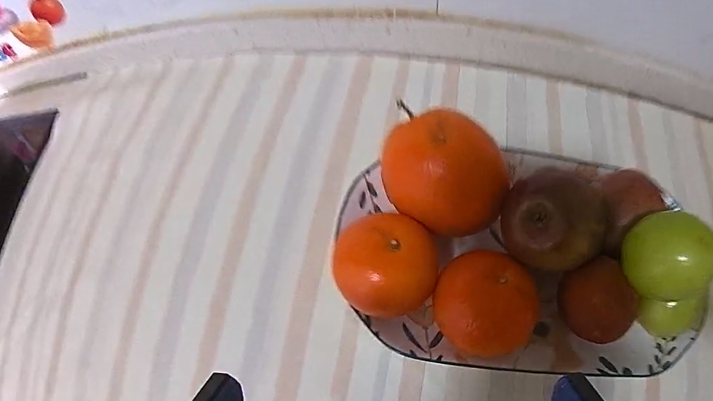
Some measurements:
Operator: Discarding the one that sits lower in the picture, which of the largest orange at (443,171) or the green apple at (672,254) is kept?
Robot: The largest orange
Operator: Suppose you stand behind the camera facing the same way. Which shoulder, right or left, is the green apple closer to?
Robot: Right
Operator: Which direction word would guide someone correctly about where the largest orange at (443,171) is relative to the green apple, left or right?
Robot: Left
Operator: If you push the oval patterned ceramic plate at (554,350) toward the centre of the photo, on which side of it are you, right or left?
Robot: Right
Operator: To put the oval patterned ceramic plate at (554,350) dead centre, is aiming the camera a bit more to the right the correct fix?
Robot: Yes
